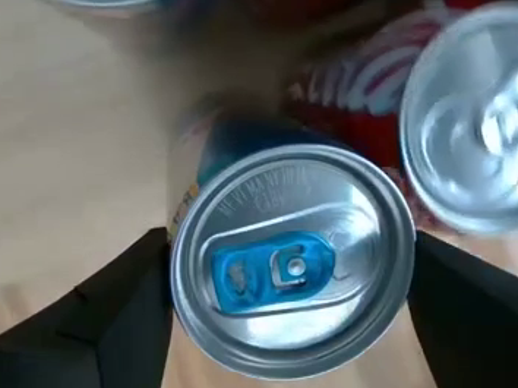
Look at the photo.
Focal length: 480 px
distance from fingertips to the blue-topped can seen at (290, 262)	1.5 centimeters
